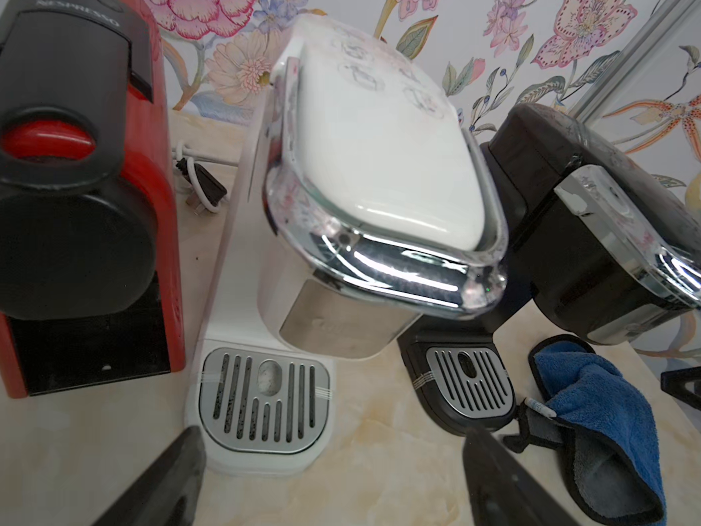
On screen, must the silver slotted grille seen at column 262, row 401 move down or up to reach the black coffee machine seen at column 615, row 261?
(1) up
(2) down
1
Pretend the robot grabs the silver slotted grille and brings it to the black coffee machine seen at column 615, row 261. Does the gripper carry it left or right in the frame?
(1) left
(2) right
2
Determine if the cloth seen at column 602, row 432 sits right or left of the white machine seen at column 365, row 236 in the picture.
(1) left
(2) right
2
Which direction in the image, down or up, should the white machine seen at column 365, row 236 be moved toward the cloth seen at column 602, row 432?
(1) down
(2) up
1
When the black coffee machine seen at column 615, row 261 is moved over to the white machine seen at column 365, row 236, does it end up farther from the camera or closer to it?
(1) closer
(2) farther
1
Toward the cloth seen at column 602, row 432: does the black coffee machine seen at column 615, row 261 go closer to the camera or farther from the camera?
(1) closer
(2) farther
2
